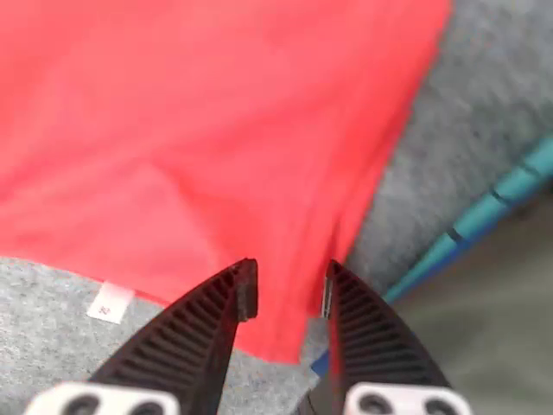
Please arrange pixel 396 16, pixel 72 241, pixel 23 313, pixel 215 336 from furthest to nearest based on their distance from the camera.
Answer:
pixel 23 313
pixel 72 241
pixel 396 16
pixel 215 336

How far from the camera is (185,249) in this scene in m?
0.180

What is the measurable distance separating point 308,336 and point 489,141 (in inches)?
5.17

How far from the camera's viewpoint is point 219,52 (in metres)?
0.143

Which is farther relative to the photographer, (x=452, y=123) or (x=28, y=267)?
(x=28, y=267)

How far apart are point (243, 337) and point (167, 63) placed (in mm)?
144

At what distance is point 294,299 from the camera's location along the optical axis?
0.633 feet

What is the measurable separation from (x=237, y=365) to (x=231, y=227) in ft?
0.323

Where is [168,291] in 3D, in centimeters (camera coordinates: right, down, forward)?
(-5.9, 4.2, 19.6)

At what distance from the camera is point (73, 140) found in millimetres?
161

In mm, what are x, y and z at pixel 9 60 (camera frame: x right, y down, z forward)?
(-106, -57, 149)

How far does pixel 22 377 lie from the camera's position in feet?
0.810

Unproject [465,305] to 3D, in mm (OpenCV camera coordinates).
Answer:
(67, 36, 146)

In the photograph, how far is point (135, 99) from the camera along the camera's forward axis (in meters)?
0.152

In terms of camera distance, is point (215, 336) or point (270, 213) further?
point (270, 213)

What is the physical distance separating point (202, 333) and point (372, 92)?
104 mm

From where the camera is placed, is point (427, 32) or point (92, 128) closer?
point (427, 32)

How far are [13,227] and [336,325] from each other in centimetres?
17.0

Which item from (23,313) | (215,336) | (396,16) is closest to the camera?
(215,336)

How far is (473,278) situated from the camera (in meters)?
0.145

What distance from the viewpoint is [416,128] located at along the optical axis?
0.497ft

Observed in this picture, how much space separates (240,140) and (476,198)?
10.1 cm

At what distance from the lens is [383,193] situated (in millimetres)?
166
